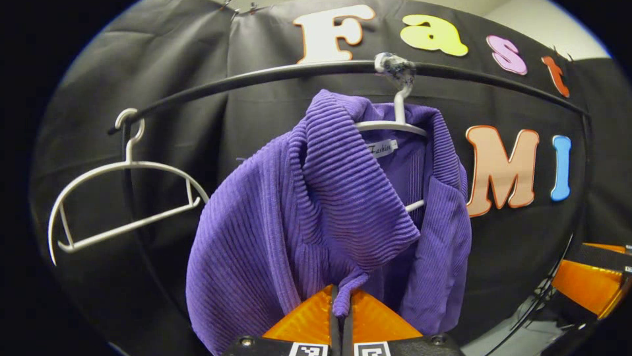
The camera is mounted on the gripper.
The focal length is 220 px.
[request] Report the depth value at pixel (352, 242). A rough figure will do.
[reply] 12 centimeters
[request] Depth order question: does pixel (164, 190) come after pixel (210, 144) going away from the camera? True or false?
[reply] false
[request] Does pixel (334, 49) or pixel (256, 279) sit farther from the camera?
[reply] pixel (334, 49)
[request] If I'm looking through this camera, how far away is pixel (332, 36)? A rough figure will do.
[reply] 52 centimeters
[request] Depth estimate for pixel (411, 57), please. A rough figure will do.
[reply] 47 centimeters
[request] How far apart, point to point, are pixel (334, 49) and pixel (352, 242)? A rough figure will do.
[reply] 63 centimeters
